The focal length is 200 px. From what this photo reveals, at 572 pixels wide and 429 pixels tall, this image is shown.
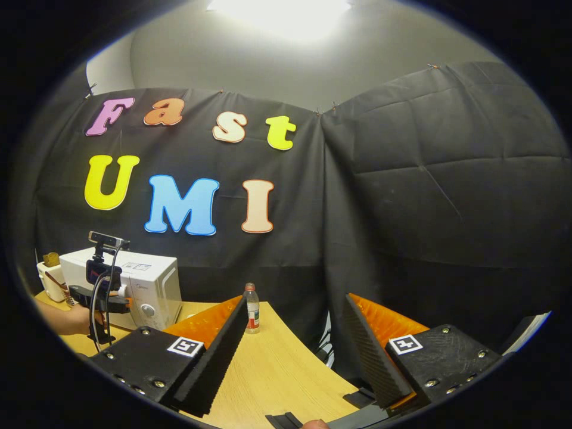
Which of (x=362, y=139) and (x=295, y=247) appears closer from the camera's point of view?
(x=362, y=139)

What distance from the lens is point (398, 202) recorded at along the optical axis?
0.631 meters

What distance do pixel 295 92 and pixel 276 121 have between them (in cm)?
58.2

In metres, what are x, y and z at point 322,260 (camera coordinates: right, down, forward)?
(0.207, 0.298, 1.042)

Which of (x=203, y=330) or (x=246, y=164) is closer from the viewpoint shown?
(x=203, y=330)

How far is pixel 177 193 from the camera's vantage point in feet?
2.797

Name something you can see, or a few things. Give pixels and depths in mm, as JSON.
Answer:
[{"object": "microwave", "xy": [148, 286], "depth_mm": 378}]

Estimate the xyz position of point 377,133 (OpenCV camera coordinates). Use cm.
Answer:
(40.6, -41.9, 71.8)

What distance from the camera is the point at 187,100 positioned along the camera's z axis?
0.912 metres

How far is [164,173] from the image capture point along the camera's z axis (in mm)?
836

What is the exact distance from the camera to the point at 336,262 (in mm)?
888

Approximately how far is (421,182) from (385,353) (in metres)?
0.674

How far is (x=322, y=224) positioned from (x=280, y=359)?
0.810 meters

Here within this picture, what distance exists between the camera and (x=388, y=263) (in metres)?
0.700

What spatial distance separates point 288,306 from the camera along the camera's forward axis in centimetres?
97.6

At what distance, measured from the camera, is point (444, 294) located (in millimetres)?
440

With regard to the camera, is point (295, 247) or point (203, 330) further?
point (295, 247)

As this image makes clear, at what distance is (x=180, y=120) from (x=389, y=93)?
1149mm
